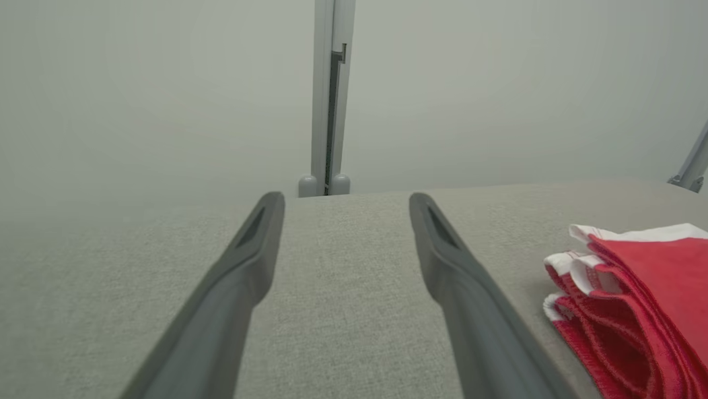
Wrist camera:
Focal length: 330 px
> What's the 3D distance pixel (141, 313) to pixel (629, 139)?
1068mm
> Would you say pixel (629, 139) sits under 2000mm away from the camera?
yes
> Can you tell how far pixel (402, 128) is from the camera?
670mm
